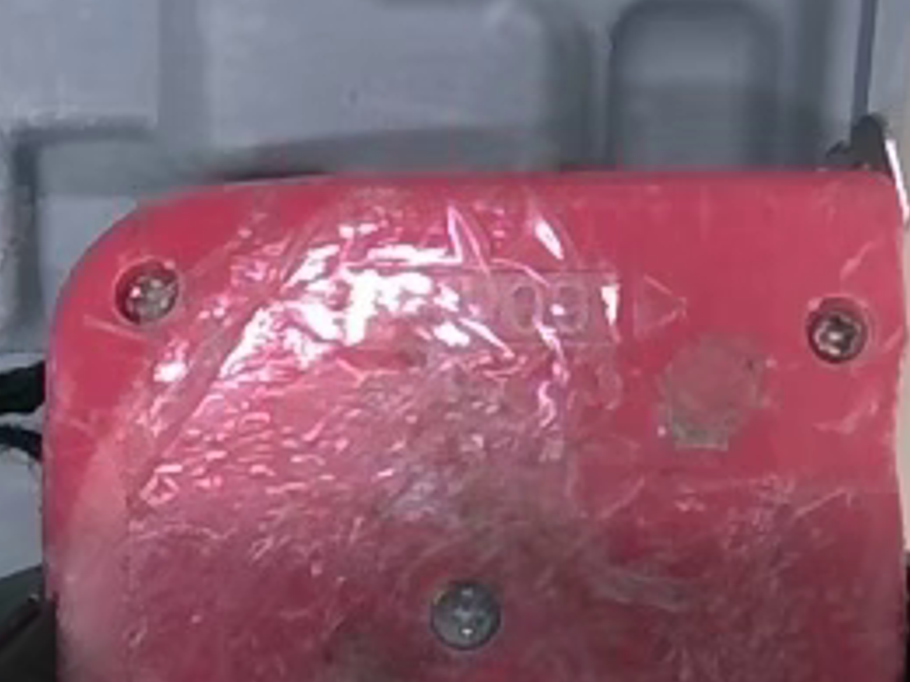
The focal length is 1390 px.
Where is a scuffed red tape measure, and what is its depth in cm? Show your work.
Pixel: (481, 526)
Edge pixels: (58, 611), (901, 600)
Span in pixels = sqrt((901 - 58)^2 + (611 - 600)^2) = 843 px
Real span ≈ 5.6 cm
Depth = focal length * real span / span in pixels = 1390 * 5.6 / 843 = 9.2 cm
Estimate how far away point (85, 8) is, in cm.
11.0
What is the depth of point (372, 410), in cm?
9.0
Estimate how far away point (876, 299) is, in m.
0.090
